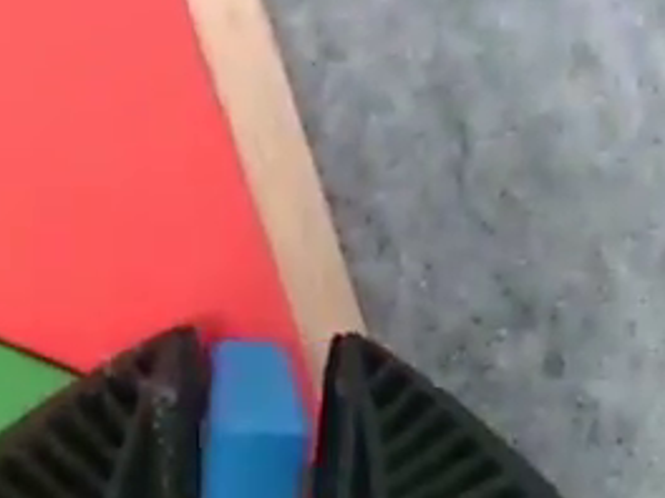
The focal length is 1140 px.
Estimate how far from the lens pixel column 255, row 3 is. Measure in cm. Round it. 14 centimetres
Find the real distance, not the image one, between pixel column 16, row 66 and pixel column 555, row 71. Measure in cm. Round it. 8 centimetres
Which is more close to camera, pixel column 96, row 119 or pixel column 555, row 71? Pixel column 96, row 119
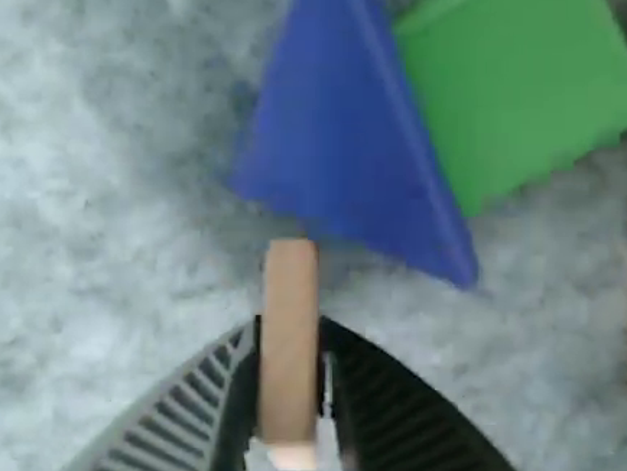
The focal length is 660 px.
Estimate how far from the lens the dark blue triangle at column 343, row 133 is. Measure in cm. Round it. 10 centimetres
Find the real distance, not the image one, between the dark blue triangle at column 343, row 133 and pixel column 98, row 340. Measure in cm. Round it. 7 centimetres
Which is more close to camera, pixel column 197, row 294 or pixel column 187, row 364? Pixel column 187, row 364
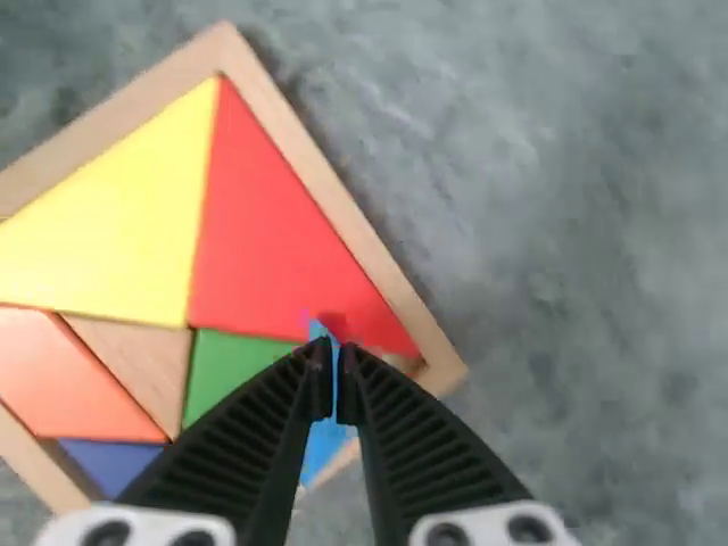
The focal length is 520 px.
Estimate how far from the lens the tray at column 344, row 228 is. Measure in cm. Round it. 15 centimetres
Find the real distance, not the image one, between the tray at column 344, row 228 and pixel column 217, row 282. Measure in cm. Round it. 4 centimetres
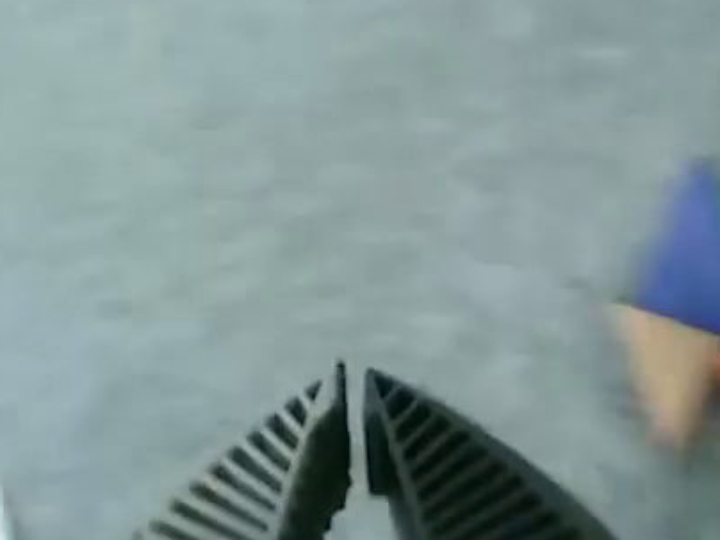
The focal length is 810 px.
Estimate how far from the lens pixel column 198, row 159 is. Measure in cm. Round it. 35 centimetres
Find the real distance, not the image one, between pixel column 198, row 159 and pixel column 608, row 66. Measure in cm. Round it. 17 centimetres
